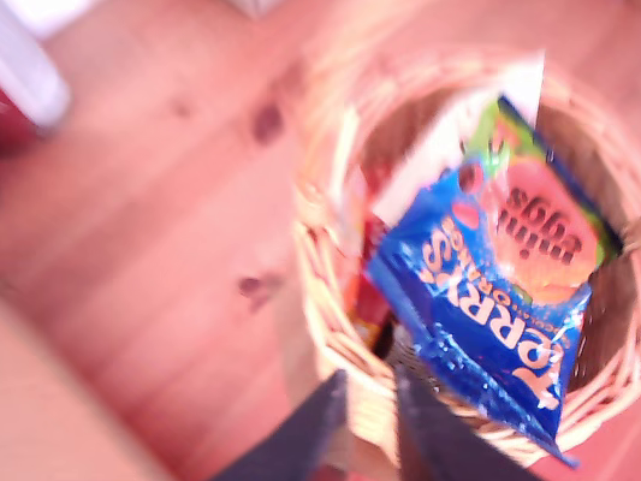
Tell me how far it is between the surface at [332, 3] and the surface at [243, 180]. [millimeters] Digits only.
198
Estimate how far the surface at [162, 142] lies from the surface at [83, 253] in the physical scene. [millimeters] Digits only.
107
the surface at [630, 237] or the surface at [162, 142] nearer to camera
surface at [630, 237]
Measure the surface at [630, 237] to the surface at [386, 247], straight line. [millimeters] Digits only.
127
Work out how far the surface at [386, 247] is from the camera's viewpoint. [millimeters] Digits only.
204
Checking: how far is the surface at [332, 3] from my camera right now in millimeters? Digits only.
505
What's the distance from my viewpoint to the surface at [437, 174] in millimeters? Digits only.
250
